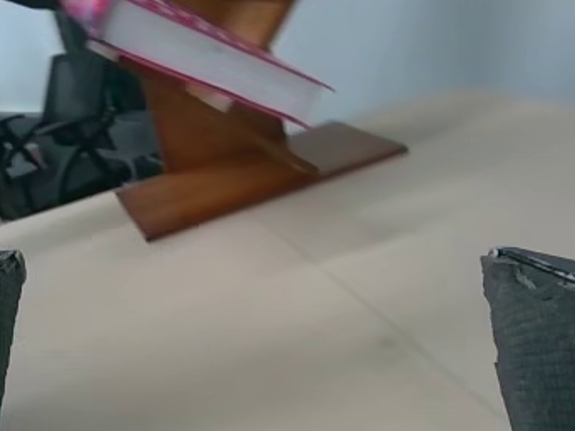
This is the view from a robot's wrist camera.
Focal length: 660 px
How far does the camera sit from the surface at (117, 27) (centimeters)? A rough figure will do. The distance between the lens and the surface at (117, 27) is 48 centimeters.
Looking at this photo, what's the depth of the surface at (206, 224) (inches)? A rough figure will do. The surface at (206, 224) appears at a camera distance of 25 inches.
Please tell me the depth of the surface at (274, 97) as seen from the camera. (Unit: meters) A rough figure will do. From where the picture was taken, the surface at (274, 97) is about 0.56 meters away.
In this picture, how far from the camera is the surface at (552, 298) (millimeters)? The range from the camera to the surface at (552, 298) is 87 millimeters.
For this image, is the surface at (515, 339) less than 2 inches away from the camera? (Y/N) N.
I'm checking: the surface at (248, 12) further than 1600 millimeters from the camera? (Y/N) N.
